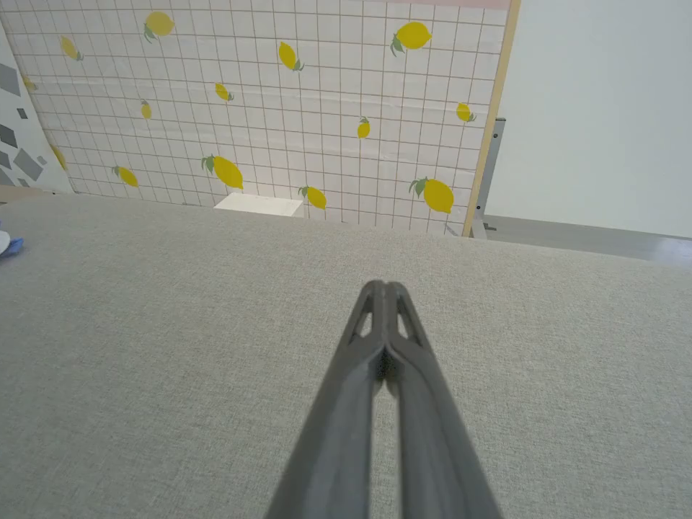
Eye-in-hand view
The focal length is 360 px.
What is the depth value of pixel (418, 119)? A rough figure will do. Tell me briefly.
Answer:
The estimated depth of pixel (418, 119) from the camera is 84 centimeters.
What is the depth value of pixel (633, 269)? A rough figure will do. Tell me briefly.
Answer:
The estimated depth of pixel (633, 269) from the camera is 40 centimeters.
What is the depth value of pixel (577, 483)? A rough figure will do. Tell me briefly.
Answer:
The estimated depth of pixel (577, 483) from the camera is 20 centimeters.
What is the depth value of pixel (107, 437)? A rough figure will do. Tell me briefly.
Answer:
The estimated depth of pixel (107, 437) from the camera is 22 centimeters.
